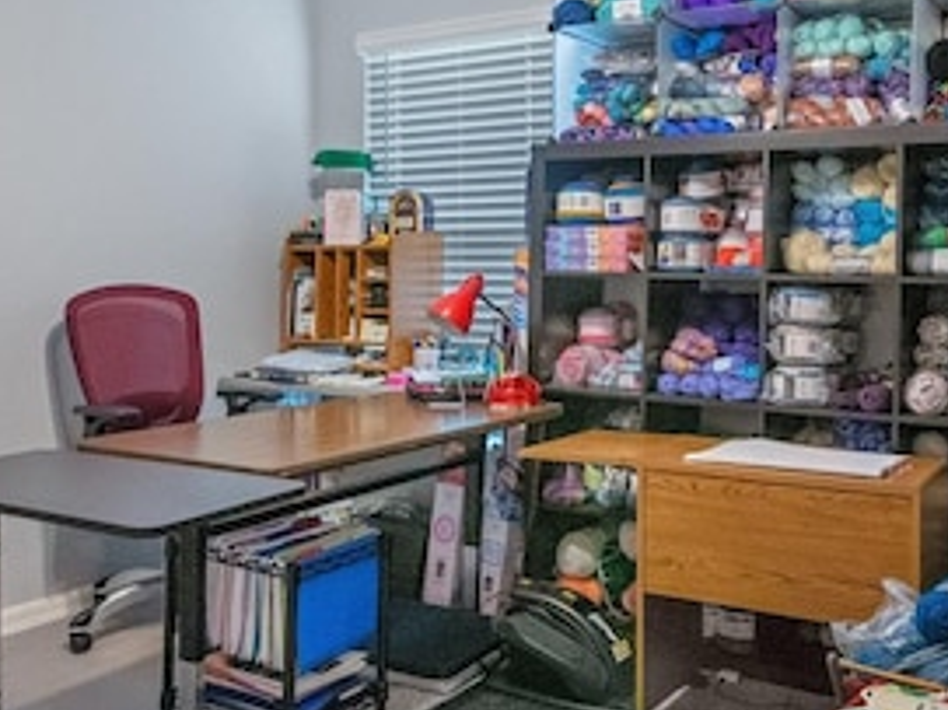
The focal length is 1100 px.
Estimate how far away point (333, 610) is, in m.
2.846
